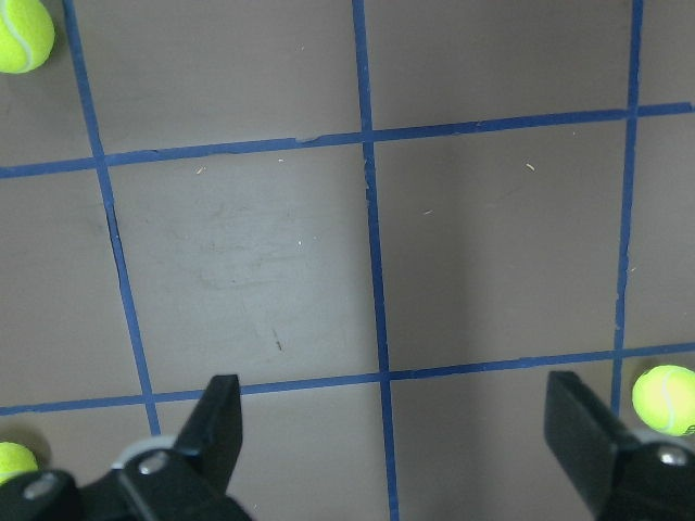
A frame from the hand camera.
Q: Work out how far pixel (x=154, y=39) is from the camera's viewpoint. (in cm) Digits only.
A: 42.3
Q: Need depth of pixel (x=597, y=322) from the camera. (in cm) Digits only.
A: 50.6
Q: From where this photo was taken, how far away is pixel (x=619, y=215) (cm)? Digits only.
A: 47.7
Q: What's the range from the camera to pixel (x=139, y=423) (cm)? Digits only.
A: 51.7
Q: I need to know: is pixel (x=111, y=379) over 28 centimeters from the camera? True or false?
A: true
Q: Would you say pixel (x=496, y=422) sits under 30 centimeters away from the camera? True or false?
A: false
